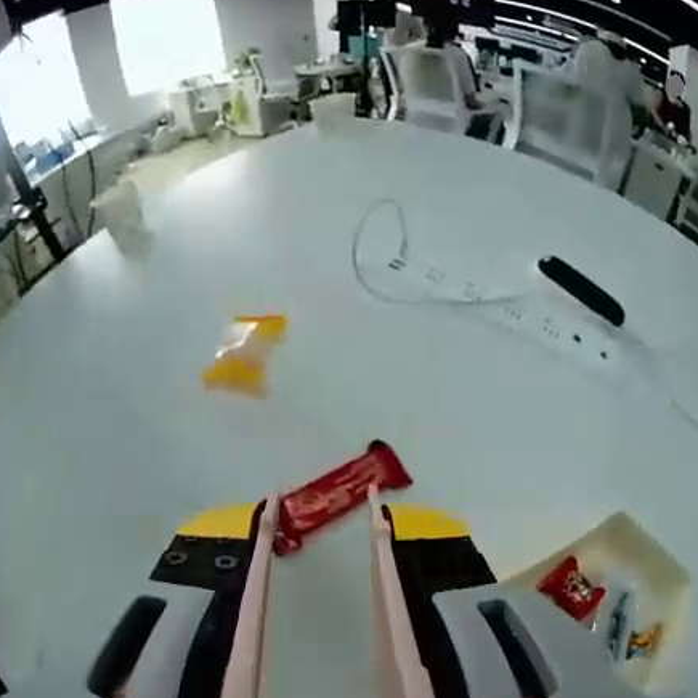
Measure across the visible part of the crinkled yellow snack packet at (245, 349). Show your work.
Real span ~ 6.5 cm
Edges: (232, 390), (257, 315)
Span in pixels = sqrt((257 - 232)**2 + (390 - 315)**2) = 79 px
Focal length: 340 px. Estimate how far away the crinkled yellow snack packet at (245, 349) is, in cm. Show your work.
Depth = focal length * real span / span in pixels = 340 * 6.5 / 79 = 28.0 cm
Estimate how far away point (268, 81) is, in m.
2.60
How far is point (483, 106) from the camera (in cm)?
137.3
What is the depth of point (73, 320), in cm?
34.1
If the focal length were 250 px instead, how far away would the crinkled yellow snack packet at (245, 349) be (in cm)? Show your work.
Depth = focal length * real span / span in pixels = 250 * 6.5 / 79 = 20.6 cm
